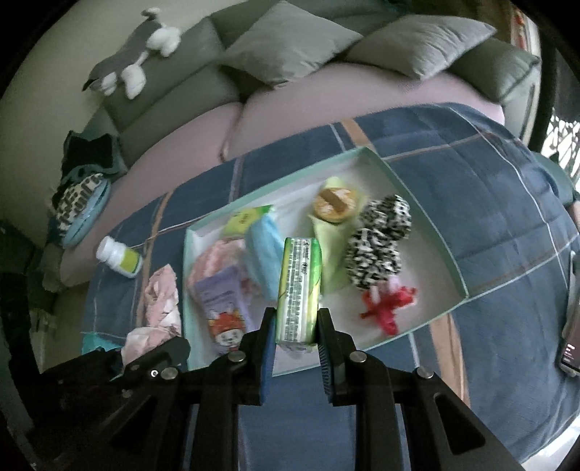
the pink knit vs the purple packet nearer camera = purple packet
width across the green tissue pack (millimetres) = 22
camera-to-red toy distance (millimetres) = 169
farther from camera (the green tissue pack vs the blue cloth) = blue cloth
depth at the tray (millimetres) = 164
